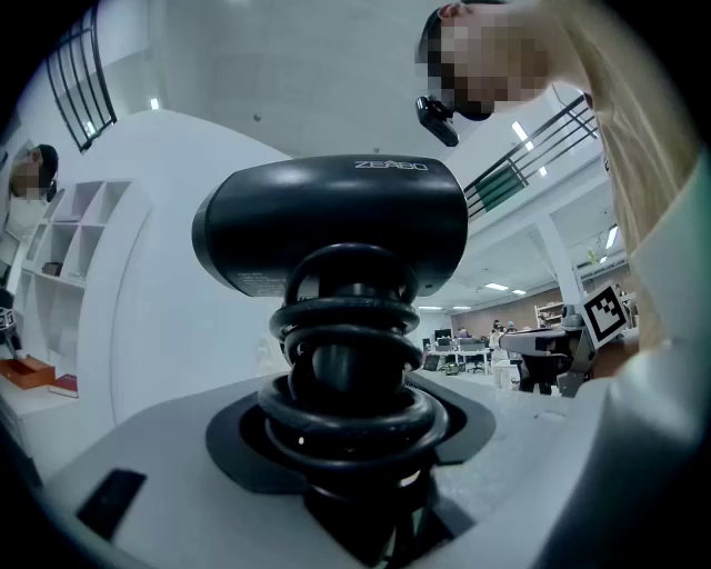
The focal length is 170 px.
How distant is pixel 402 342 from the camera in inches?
2.81

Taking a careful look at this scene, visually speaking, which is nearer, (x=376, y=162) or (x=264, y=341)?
(x=376, y=162)

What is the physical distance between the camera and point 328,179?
0.07 meters

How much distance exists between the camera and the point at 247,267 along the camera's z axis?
86mm

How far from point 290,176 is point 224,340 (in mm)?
884

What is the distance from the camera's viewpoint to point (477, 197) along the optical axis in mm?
2538

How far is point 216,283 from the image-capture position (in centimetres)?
71.4

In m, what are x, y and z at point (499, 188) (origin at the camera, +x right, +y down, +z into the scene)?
(2.546, -1.702, 2.143)

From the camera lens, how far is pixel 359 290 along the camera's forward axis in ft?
0.25

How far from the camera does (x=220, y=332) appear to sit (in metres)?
0.66

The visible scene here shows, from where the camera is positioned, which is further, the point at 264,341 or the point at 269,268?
the point at 264,341

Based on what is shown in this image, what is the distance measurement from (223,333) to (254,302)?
8.51 inches

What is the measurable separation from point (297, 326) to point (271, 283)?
3.5 cm

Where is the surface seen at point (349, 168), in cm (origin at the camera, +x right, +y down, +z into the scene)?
(-0.2, -6.0, 7.6)

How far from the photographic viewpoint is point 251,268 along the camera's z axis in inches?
3.42

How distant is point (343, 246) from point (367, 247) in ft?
0.03

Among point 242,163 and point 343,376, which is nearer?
point 343,376

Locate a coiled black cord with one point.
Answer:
[347, 418]
